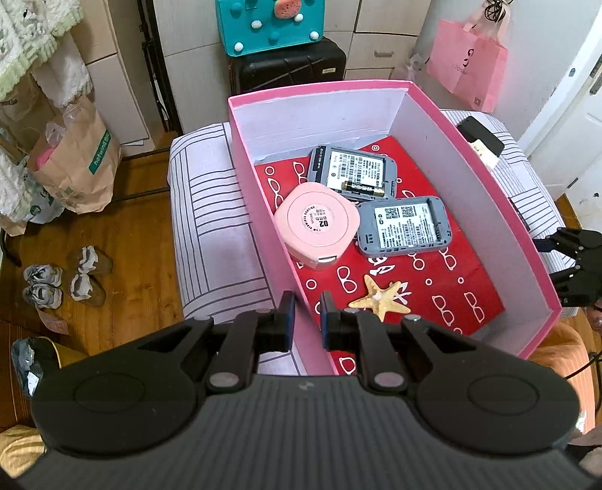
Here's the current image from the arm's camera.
Prompt: I want to know how far the pink box located at (x=256, y=189) is from the camera. (in centimetres)
Response: 19.4 cm

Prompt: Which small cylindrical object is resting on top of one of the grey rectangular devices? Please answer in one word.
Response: Battery

Prompt: what's the real distance the tan starfish located at (x=380, y=298) to the pink round case located at (x=316, y=226)
(in centimetres)
Response: 8.7 cm

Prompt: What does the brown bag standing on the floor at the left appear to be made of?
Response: The brown bag appears to be made of paper.

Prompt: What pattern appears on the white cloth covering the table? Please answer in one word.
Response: Stripes

Prompt: What depth does the camera see pixel (x=151, y=138) at? (in centimetres)
Response: 109.3 cm

